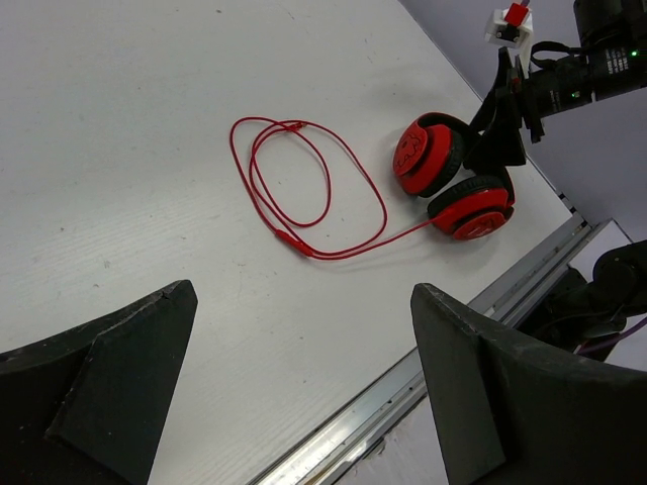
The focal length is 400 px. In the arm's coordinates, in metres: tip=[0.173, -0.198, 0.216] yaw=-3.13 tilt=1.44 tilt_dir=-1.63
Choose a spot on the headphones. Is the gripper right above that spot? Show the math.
Headphones: at (435, 147)
Spot straight below the gripper: (201, 388)
Offset right in the picture ≈ 0.203 m
Offset up in the picture ≈ 0.261 m
Picture right, in the arm's axes = (cos(yaw), sin(yaw)) = (cos(-3.13), sin(-3.13)) = (-1.000, -0.012)
Picture up, in the arm's axes = (-sin(yaw), cos(yaw)) = (0.012, -1.000)
Move = offset right × picture right + offset up × picture up = 0.203 × (-1.000, -0.012) + 0.261 × (0.012, -1.000) = (-0.200, -0.263) m
Target = tip + move = (0.173, -0.198) + (-0.200, -0.263) = (-0.027, -0.461) m
Distance to move = √((-0.200)² + (-0.263)²) = 0.330 m
Lined up (within 0.02 m)? 0.330 ≥ 0.02, so no
